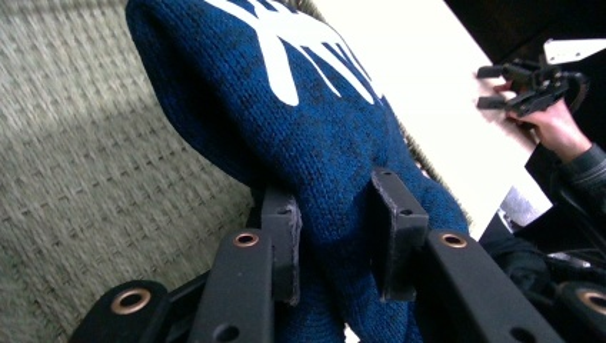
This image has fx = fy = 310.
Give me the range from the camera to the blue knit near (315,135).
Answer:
Looks like 3.5 inches.
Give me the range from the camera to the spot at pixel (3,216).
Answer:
Looks like 7.9 inches.
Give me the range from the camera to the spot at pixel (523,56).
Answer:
Looks like 50.0 inches.
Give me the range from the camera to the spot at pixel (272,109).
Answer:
Looks like 3.3 inches.
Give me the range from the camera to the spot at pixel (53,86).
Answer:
Looks like 9.7 inches.
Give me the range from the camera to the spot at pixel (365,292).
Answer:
Looks like 3.6 inches.
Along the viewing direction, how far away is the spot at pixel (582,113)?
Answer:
The depth is 45.3 inches.
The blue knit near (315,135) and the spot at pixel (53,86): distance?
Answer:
About 10.3 inches apart.
